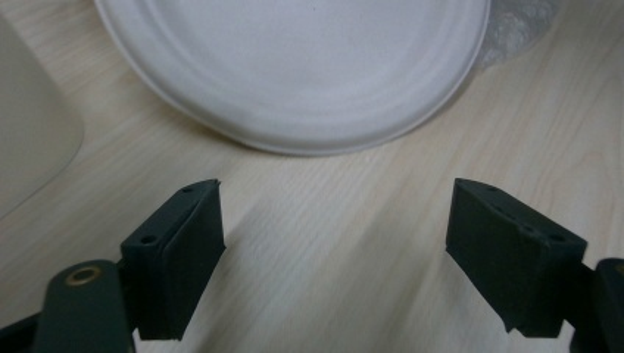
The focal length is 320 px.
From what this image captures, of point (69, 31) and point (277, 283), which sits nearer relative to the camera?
point (277, 283)

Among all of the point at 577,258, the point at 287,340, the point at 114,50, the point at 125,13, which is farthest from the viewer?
the point at 114,50

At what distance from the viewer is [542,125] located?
164mm

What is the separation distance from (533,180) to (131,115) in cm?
18.3

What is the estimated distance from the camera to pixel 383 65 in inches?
6.54

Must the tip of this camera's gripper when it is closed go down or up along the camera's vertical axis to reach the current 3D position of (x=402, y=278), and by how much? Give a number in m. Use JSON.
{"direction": "down", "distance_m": 0.029}

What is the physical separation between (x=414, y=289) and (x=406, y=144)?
0.208 feet

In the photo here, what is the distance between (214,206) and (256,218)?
0.133ft

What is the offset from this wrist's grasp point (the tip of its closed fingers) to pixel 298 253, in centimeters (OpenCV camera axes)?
(-1.5, 2.1, 0.4)

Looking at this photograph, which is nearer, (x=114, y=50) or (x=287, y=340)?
(x=287, y=340)

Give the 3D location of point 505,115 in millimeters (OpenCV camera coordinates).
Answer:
(100, -32, 165)

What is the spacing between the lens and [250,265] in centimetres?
11.4

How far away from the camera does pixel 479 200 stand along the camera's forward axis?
8.1cm

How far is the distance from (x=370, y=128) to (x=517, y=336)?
0.311ft

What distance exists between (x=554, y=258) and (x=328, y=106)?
11.0 cm

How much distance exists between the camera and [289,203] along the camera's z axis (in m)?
0.127

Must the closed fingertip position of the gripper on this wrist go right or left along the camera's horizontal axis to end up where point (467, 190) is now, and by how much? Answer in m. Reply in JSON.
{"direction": "right", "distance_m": 0.032}

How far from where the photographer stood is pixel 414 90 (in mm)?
160

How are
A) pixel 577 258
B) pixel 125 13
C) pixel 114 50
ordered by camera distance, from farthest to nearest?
pixel 114 50 > pixel 125 13 > pixel 577 258

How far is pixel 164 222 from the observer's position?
66 millimetres

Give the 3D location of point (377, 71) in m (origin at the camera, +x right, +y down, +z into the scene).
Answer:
(0.034, -0.054, 0.164)

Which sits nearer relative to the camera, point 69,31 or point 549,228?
point 549,228

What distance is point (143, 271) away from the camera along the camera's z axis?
0.197 feet

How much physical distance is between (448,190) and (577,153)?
0.077m

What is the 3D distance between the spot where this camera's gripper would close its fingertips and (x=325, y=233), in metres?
0.017

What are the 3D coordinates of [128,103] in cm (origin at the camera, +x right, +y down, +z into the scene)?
(-8.2, -3.3, 14.3)

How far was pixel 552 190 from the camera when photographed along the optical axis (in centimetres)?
14.3
